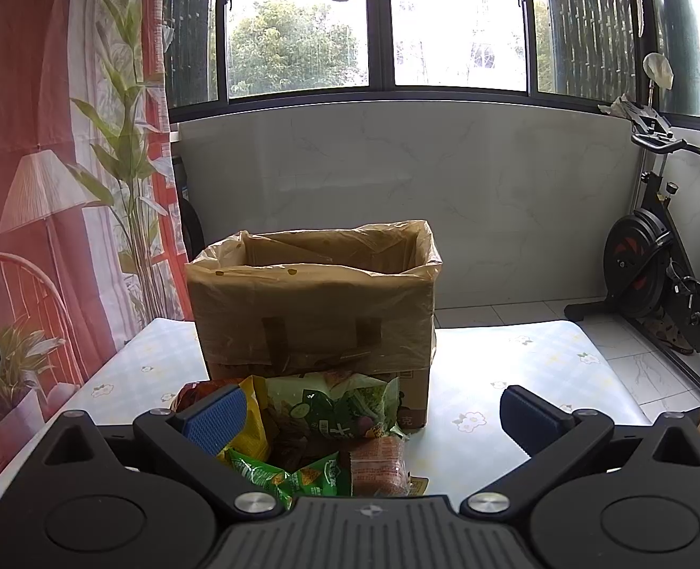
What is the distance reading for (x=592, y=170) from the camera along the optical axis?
1637mm

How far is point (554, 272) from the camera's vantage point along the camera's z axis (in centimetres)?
185.0

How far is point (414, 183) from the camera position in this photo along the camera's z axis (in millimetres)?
1687

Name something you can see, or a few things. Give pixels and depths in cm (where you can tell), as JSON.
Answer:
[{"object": "brown wrapped snack", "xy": [376, 466], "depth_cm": 38.9}, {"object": "table", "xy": [507, 365], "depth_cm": 61.2}, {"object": "plastic bag", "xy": [316, 306], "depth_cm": 44.6}, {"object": "exercise bike", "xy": [672, 270], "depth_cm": 103.8}, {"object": "yellow packet", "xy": [251, 419]}, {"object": "small green packet", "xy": [286, 479], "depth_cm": 32.4}]

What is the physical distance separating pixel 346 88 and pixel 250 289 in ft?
4.927

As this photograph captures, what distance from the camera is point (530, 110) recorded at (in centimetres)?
155.6

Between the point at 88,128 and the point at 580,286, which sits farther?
the point at 580,286

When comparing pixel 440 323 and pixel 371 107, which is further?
pixel 440 323

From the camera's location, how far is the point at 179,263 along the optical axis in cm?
105.3

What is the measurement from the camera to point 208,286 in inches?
17.96

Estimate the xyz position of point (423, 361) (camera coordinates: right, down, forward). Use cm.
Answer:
(8.7, 9.1, 46.3)

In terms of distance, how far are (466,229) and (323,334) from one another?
146.1 cm

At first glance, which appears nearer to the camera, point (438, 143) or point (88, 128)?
point (88, 128)

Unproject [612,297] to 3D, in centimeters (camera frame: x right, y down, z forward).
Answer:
(125.2, 5.8, 161.0)

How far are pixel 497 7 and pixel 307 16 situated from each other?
0.900 m

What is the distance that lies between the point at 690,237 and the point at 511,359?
147.0 cm

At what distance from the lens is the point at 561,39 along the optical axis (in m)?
1.570

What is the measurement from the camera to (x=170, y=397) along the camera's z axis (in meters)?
0.584
